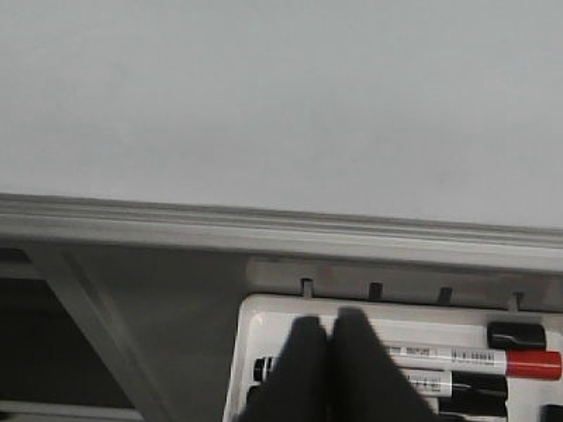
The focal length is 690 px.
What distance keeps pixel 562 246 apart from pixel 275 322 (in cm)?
18.9

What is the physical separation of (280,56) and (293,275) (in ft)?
0.545

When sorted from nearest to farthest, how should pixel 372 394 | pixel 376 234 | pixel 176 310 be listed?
pixel 372 394
pixel 376 234
pixel 176 310

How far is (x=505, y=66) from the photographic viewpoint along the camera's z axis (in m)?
0.243

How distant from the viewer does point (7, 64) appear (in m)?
0.271

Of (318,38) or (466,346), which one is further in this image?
(466,346)

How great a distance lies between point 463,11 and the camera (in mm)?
237

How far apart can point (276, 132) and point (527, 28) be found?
0.100 m

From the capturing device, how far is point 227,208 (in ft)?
0.925

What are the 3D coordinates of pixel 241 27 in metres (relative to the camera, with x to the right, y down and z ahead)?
(-0.015, -0.067, 0.251)

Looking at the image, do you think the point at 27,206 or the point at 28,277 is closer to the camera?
the point at 27,206

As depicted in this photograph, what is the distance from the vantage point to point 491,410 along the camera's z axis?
37.6cm

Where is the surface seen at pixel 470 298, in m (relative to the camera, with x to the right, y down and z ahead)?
(0.109, 0.051, 0.393)

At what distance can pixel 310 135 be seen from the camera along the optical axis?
0.868 ft

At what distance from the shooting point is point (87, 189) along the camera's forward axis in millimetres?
288

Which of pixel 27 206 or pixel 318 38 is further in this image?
pixel 27 206

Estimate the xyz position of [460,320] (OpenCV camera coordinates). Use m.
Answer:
(0.107, 0.065, 0.407)

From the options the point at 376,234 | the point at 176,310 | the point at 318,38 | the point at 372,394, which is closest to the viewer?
the point at 372,394

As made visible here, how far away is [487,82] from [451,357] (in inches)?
7.77

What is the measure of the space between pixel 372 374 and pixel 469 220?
0.629ft

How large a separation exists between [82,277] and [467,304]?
0.730ft

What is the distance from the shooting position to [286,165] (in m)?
0.271

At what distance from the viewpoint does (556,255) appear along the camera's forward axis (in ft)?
0.874
